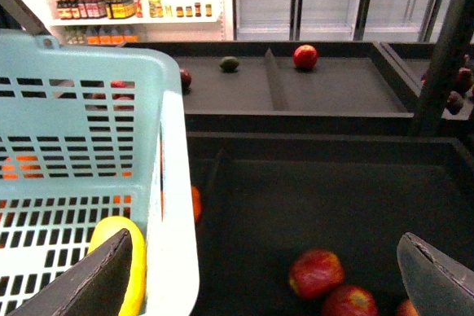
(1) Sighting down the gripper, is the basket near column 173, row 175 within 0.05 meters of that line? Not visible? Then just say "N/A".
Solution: No
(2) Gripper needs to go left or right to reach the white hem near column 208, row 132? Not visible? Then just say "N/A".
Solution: N/A
